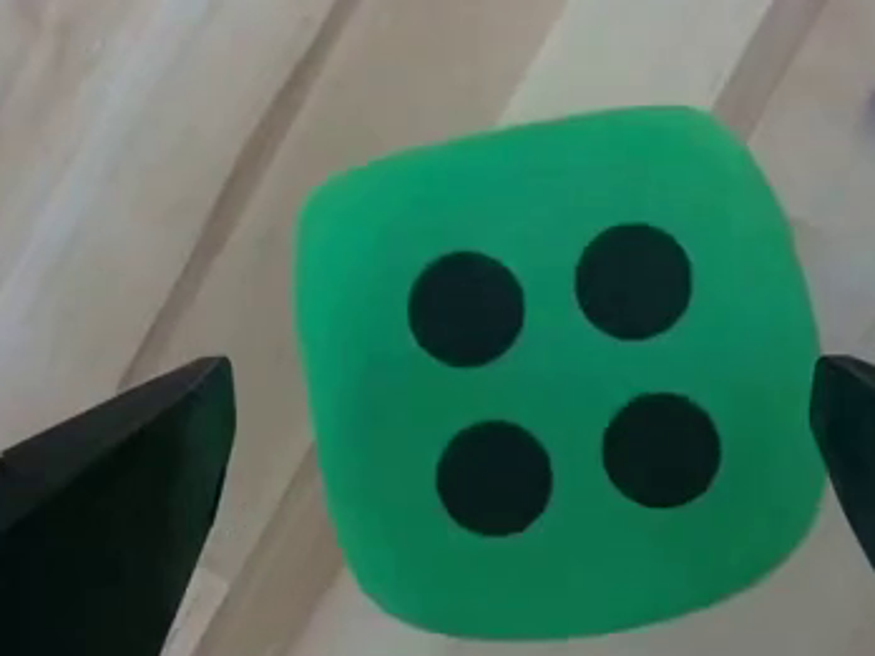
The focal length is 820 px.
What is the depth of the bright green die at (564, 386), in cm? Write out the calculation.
Physical size ≈ 7.7 cm
Edges: (520, 127), (607, 632)
Size in the image = √((607 − 520)² + (632 − 127)²) = 512 px
Distance = focal length × physical size / size in the image = 820 × 7.7 / 512 = 12.3 cm
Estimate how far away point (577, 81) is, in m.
0.200
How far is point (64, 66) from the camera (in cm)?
20.2
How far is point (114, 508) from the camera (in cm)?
7.6
